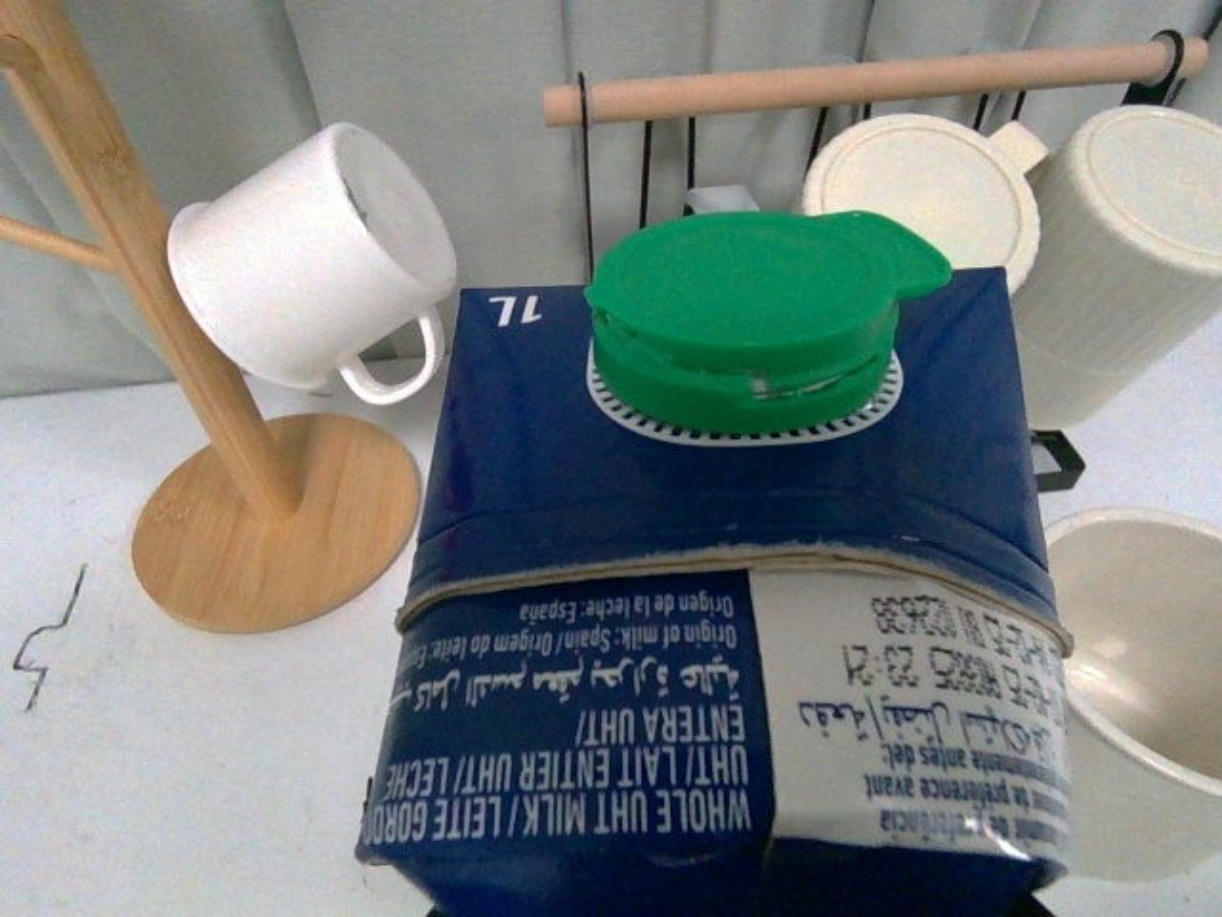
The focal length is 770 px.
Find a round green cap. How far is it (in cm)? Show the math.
Position in the image: (751, 321)
Opposite edges: (592, 323), (898, 323)
Span in pixels = 898 - 592 = 306 px
True span ≈ 3.1 cm
Depth = focal length × true span / span in pixels = 770 × 3.1 / 306 = 7.8 cm
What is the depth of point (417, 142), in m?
0.321
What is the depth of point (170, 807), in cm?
26.7
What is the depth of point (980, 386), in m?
0.082
